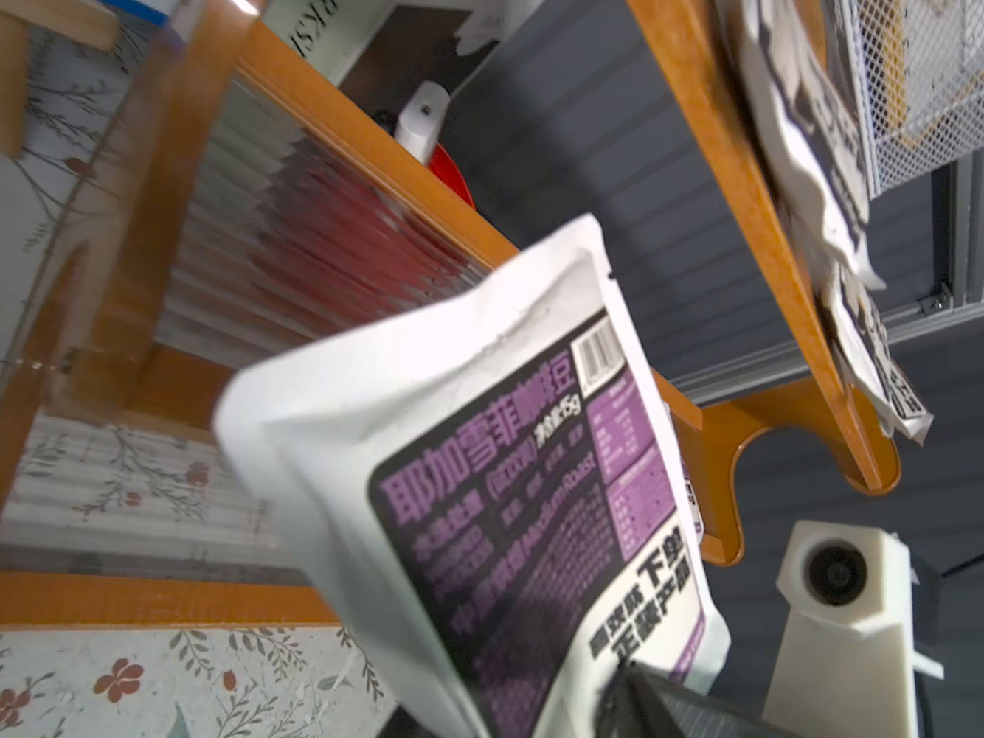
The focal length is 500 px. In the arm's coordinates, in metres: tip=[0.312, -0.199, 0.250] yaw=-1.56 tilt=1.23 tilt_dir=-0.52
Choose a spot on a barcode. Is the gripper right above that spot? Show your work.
Barcode: at (599, 356)
Spot straight below the gripper: (527, 696)
Gap right in the picture ≈ -0.004 m
Gap up in the picture ≈ 0.062 m
Picture right, in the arm's axes = (cos(yaw), sin(yaw)) = (cos(-1.56), sin(-1.56)) = (0.011, -1.000)
Picture up, in the arm's axes = (-sin(yaw), cos(yaw)) = (1.000, 0.011)
Move = gap right × picture right + gap up × picture up = -0.004 × (0.011, -1.000) + 0.062 × (1.000, 0.011) = (0.062, 0.005) m
Goal = tip + move = (0.312, -0.199) + (0.062, 0.005) = (0.374, -0.194) m
Distance to move = √(0.062² + 0.005²) = 0.062 m
Lined up (within 0.02 m)? 0.062 ≥ 0.02, so no
